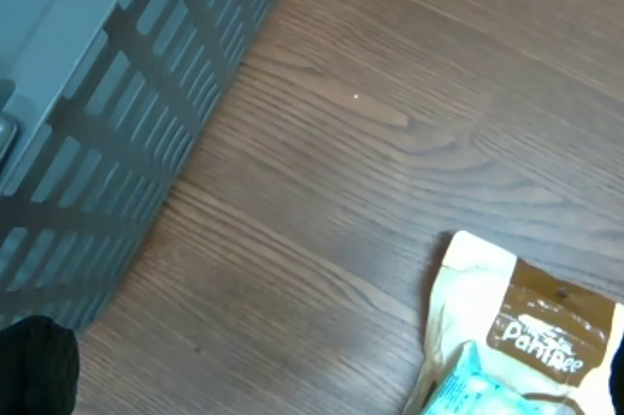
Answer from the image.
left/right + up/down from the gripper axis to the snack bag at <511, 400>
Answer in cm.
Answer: Right 10.1 centimeters; down 20.1 centimeters.
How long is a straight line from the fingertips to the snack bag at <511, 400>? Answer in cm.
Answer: 27.4 centimeters.
